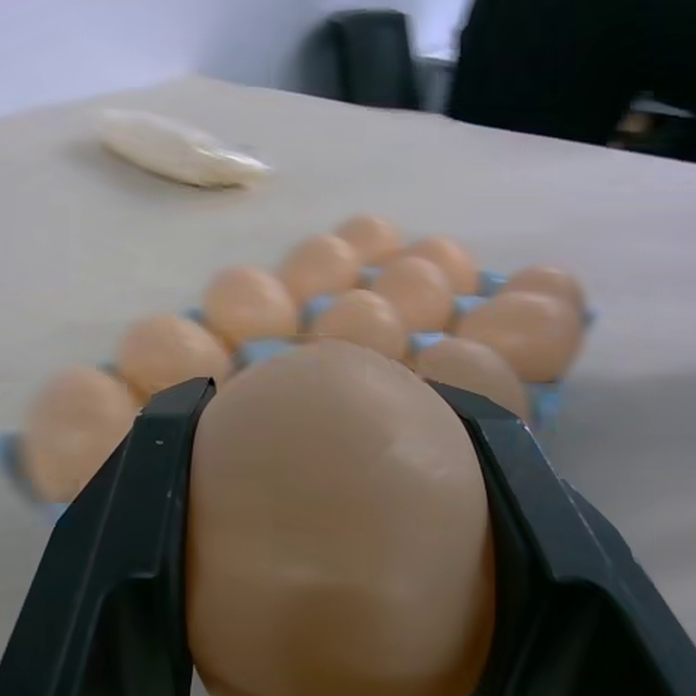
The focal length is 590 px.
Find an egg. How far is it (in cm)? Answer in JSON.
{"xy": [337, 524], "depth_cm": 6.3}
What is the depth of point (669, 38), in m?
0.808
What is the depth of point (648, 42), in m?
0.819
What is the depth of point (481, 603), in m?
0.064
